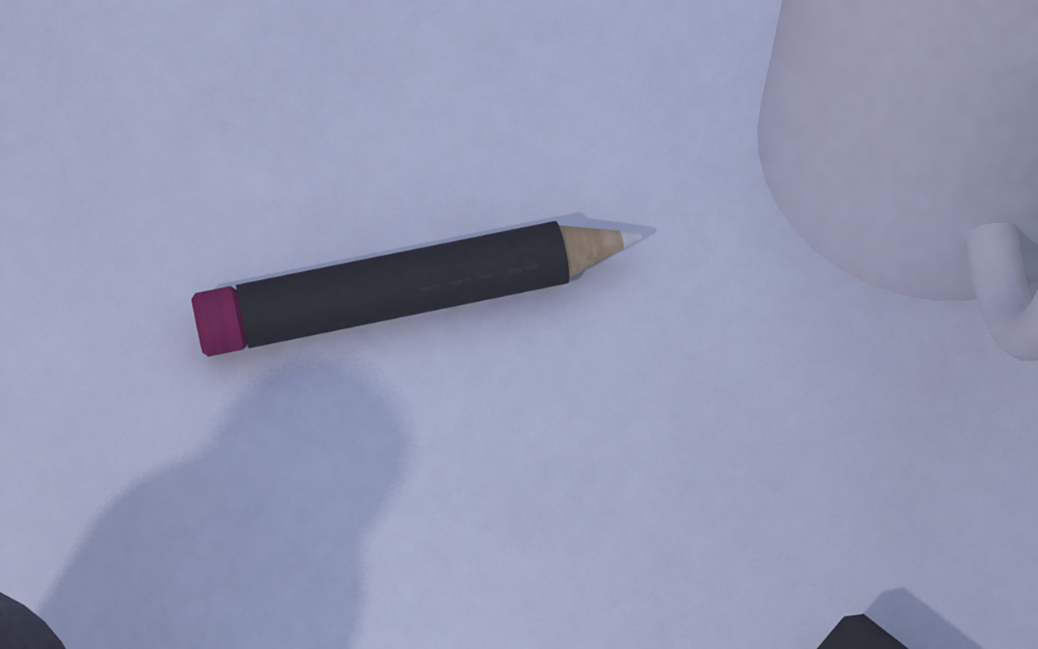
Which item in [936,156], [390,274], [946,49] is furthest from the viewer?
[390,274]

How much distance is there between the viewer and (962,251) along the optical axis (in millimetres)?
445

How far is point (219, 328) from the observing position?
445mm

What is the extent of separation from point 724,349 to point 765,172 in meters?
0.041

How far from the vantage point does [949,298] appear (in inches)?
18.23

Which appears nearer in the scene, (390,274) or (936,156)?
(936,156)

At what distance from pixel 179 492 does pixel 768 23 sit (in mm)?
163

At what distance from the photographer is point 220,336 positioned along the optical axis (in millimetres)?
446

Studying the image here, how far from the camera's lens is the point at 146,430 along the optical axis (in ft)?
1.469

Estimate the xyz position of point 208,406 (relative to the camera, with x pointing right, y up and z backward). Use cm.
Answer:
(-6.1, -1.6, -45.0)

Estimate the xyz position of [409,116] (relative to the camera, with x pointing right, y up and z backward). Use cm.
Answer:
(-2.3, 4.4, -48.1)

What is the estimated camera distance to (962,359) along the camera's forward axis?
45.8 centimetres

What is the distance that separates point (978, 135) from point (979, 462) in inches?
2.89

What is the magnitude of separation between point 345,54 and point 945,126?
0.141 meters

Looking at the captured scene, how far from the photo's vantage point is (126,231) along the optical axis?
0.468m

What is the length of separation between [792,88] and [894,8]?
0.175 feet

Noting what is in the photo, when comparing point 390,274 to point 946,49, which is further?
point 390,274

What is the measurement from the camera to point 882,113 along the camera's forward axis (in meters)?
0.414

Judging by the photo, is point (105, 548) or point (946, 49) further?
point (105, 548)

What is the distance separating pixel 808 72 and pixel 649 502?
88mm

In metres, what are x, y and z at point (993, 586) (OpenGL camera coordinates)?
(0.091, -0.050, -0.436)

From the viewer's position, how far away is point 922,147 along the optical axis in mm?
416

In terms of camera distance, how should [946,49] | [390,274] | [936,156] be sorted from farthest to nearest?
[390,274] → [936,156] → [946,49]
